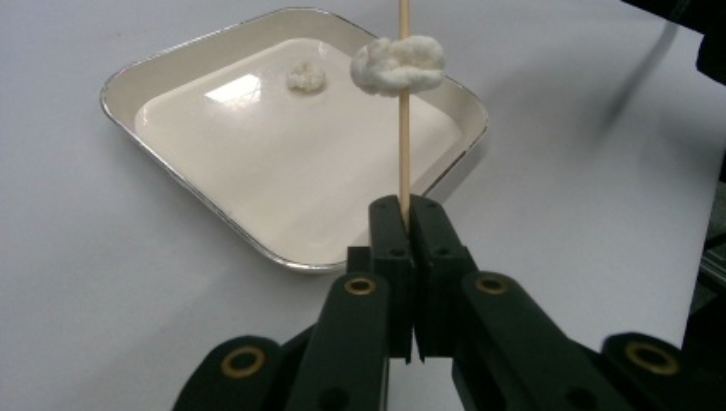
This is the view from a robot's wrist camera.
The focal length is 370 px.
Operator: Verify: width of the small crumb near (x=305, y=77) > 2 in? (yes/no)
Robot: No
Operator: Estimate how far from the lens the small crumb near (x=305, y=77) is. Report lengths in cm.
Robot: 20.4 cm
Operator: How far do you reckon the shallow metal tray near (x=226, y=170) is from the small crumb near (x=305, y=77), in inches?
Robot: 2.8 in
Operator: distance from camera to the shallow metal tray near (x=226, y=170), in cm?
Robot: 16.8 cm
